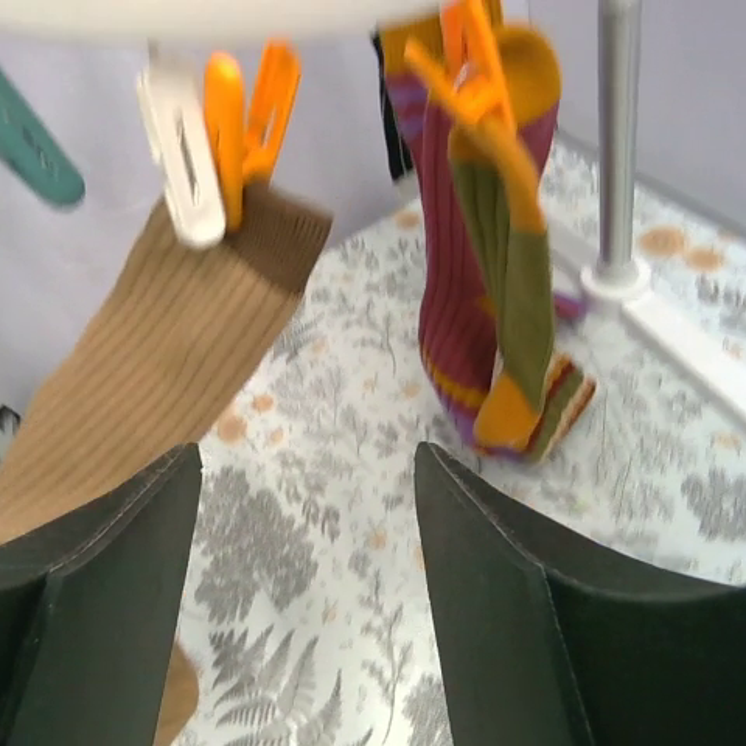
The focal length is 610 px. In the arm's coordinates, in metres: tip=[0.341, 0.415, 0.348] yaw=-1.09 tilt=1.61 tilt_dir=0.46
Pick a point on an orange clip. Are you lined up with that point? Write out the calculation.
Orange clip: pixel (229, 137)
Where the gripper would land if lowered straight down: (479, 744)
Offset right in the image ≈ -0.008 m
Offset up in the image ≈ 0.086 m
Image right, in the arm's axes = (cos(yaw), sin(yaw)) = (cos(-1.09), sin(-1.09)) = (0.462, -0.887)
Image up, in the arm's axes = (-sin(yaw), cos(yaw)) = (0.887, 0.462)
Move = offset right · image right + offset up · image up = -0.008 · (0.462, -0.887) + 0.086 · (0.887, 0.462) = (0.073, 0.047) m
Target = tip + move = (0.341, 0.415) + (0.073, 0.047) = (0.414, 0.462) m
Length of the move = √(0.073² + 0.047²) = 0.087 m
Lined up (within 0.02 m)? 0.087 ≥ 0.02, so no
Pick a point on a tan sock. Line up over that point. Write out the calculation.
Tan sock: pixel (148, 366)
Where the gripper would land if lowered straight down: (479, 744)
Offset right in the image ≈ -0.067 m
Offset up in the image ≈ 0.066 m
Image right, in the arm's axes = (cos(yaw), sin(yaw)) = (cos(-1.09), sin(-1.09)) = (0.462, -0.887)
Image up, in the arm's axes = (-sin(yaw), cos(yaw)) = (0.887, 0.462)
Move = offset right · image right + offset up · image up = -0.067 · (0.462, -0.887) + 0.066 · (0.887, 0.462) = (0.028, 0.090) m
Target = tip + move = (0.341, 0.415) + (0.028, 0.090) = (0.369, 0.505) m
Length of the move = √(0.028² + 0.090²) = 0.094 m
Lined up already (within 0.02 m)? 0.094 ≥ 0.02, so no
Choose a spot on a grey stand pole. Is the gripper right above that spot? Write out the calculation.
Grey stand pole: pixel (617, 140)
Where the gripper would land if lowered straight down: (479, 744)
Offset right in the image ≈ 0.174 m
Offset up in the image ≈ 0.307 m
Image right, in the arm's axes = (cos(yaw), sin(yaw)) = (cos(-1.09), sin(-1.09)) = (0.462, -0.887)
Image up, in the arm's axes = (-sin(yaw), cos(yaw)) = (0.887, 0.462)
Move = offset right · image right + offset up · image up = 0.174 · (0.462, -0.887) + 0.307 · (0.887, 0.462) = (0.353, -0.013) m
Target = tip + move = (0.341, 0.415) + (0.353, -0.013) = (0.694, 0.402) m
Length of the move = √(0.353² + (-0.013)²) = 0.353 m
Lined up (within 0.02 m)? 0.353 ≥ 0.02, so no
